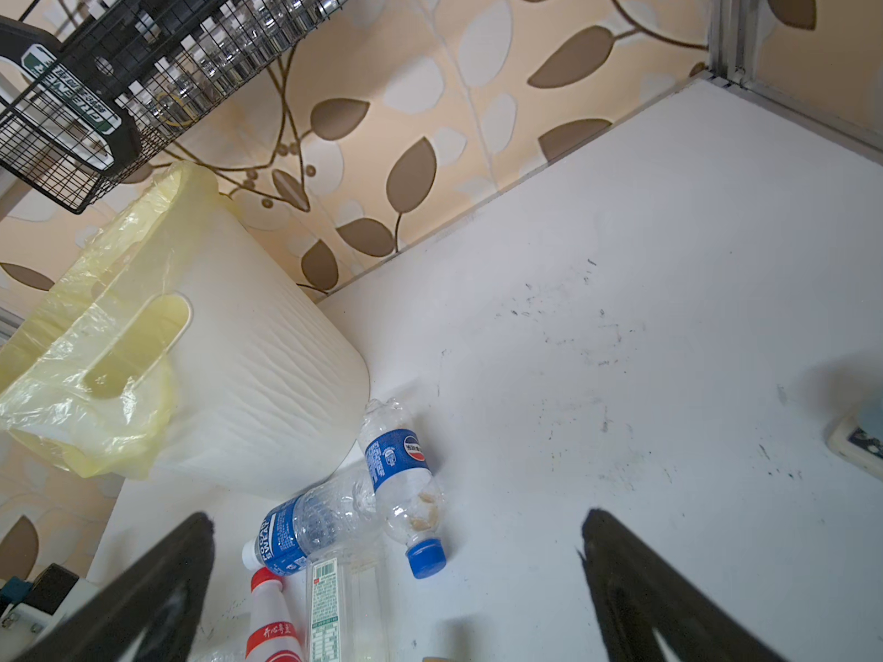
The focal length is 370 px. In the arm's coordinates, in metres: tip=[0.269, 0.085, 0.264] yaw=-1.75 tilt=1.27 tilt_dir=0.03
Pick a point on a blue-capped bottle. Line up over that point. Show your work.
Blue-capped bottle: at (410, 504)
Spot straight below the gripper: (601, 634)
Gap right in the picture ≈ -0.120 m
Gap up in the picture ≈ 0.086 m
Picture right, in the arm's axes = (cos(yaw), sin(yaw)) = (cos(-1.75), sin(-1.75)) = (-0.178, -0.984)
Picture up, in the arm's axes = (-sin(yaw), cos(yaw)) = (0.984, -0.178)
Move = gap right * picture right + gap up * picture up = -0.120 * (-0.178, -0.984) + 0.086 * (0.984, -0.178) = (0.106, 0.103) m
New position = tip + move = (0.269, 0.085) + (0.106, 0.103) = (0.375, 0.188) m
Length of the move = sqrt(0.106^2 + 0.103^2) = 0.148 m
Lined up to begin with (within 0.02 m)? 0.148 >= 0.02, so no
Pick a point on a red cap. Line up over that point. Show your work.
Red cap: at (262, 575)
Spot straight below the gripper: (601, 634)
Gap right in the picture ≈ -0.314 m
Gap up in the picture ≈ 0.054 m
Picture right, in the arm's axes = (cos(yaw), sin(yaw)) = (cos(-1.75), sin(-1.75)) = (-0.178, -0.984)
Picture up, in the arm's axes = (-sin(yaw), cos(yaw)) = (0.984, -0.178)
Move = gap right * picture right + gap up * picture up = -0.314 * (-0.178, -0.984) + 0.054 * (0.984, -0.178) = (0.109, 0.299) m
New position = tip + move = (0.269, 0.085) + (0.109, 0.299) = (0.378, 0.384) m
Length of the move = sqrt(0.109^2 + 0.299^2) = 0.318 m
Lined up to begin with (within 0.02 m)? 0.318 >= 0.02, so no
